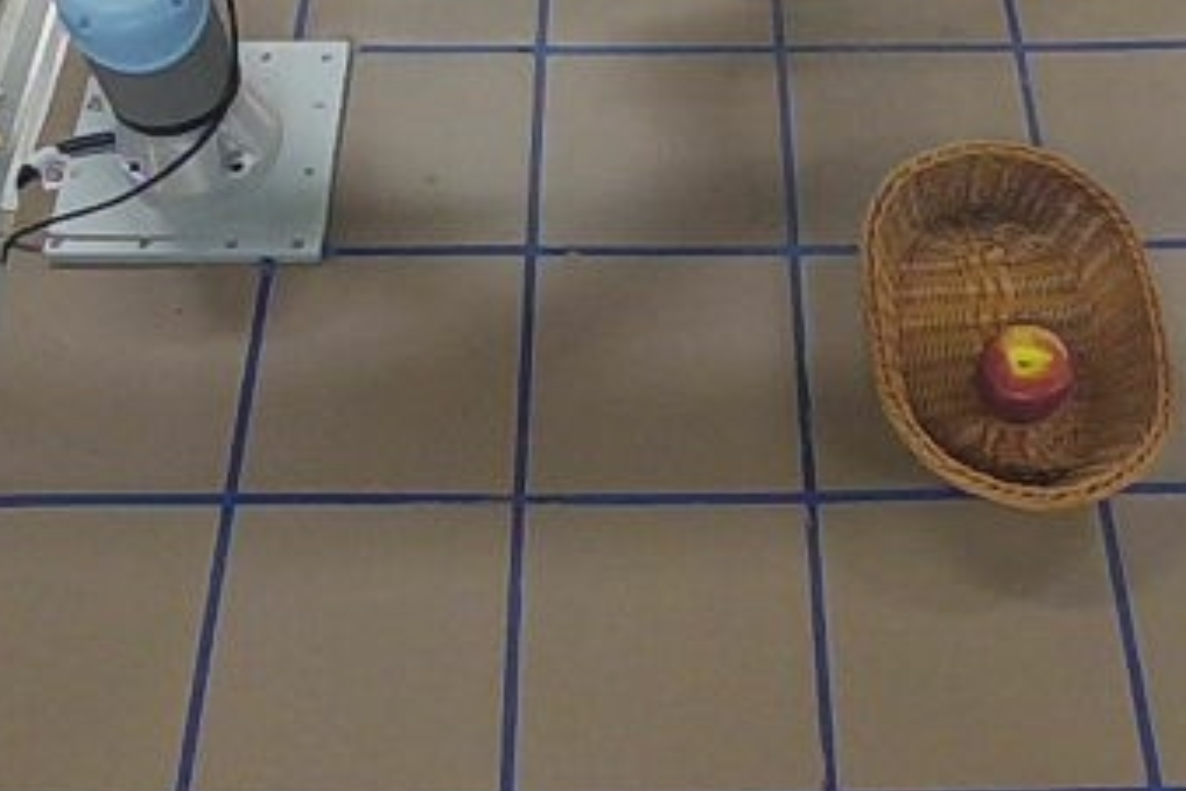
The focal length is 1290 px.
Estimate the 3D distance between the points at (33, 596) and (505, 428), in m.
0.394
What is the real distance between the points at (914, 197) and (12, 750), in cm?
85.4
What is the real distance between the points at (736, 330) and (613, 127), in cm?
24.9
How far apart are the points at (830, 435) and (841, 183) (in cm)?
26.1
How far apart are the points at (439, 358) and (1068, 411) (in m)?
0.538
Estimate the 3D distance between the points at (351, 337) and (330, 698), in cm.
31.5
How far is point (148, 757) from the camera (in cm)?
96.0
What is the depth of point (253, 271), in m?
1.173
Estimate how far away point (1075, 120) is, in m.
1.251
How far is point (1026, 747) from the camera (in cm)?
95.9
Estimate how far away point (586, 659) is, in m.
0.998
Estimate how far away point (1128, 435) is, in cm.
102.5
